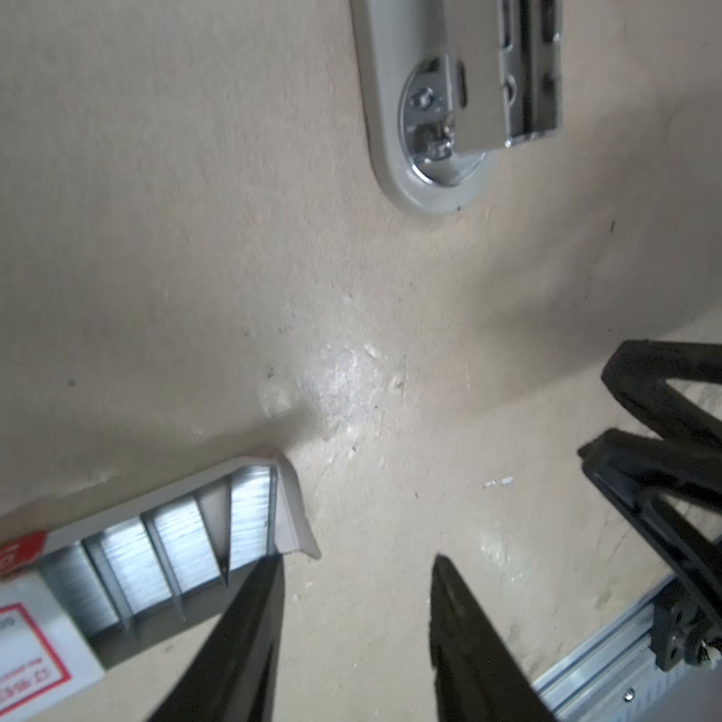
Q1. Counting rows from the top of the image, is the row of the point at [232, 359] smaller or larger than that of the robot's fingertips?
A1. smaller

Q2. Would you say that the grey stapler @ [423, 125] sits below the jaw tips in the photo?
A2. no

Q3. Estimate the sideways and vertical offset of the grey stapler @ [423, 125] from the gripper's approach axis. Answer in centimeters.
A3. right 1.9 / up 8.9

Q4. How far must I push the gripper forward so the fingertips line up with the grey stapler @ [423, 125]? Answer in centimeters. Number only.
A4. 5.1

